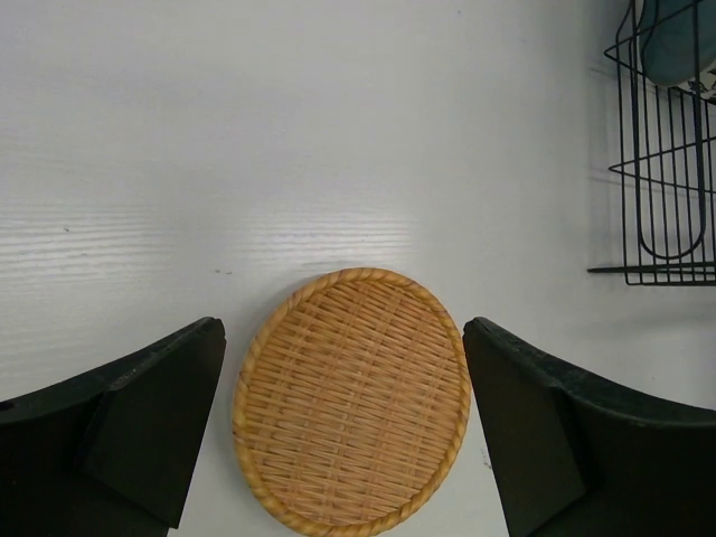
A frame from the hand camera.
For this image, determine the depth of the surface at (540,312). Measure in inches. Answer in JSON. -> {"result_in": 15.6}
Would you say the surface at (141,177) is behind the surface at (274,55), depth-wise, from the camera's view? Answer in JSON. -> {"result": false}
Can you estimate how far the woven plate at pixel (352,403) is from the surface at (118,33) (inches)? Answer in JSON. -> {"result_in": 10.3}
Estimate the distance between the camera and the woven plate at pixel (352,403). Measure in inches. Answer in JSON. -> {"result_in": 11.4}
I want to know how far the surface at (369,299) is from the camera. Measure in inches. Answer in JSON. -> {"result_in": 11.6}
